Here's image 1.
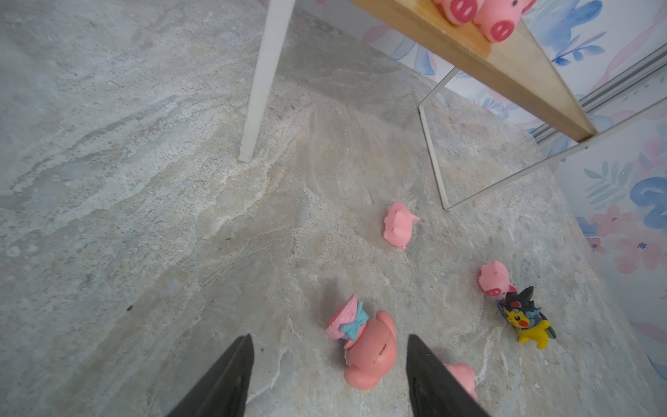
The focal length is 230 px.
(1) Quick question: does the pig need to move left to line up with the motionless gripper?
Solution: Yep
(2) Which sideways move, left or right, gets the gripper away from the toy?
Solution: Left
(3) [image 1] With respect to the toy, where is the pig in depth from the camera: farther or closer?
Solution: Farther
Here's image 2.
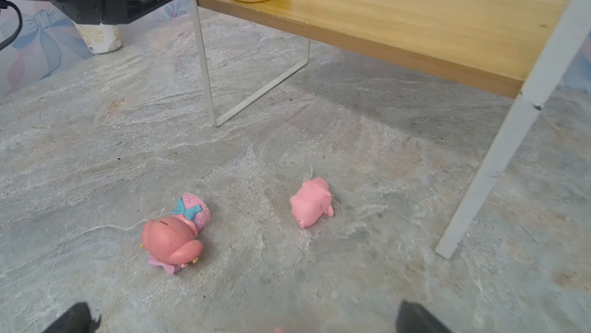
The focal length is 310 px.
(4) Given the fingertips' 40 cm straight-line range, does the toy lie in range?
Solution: Yep
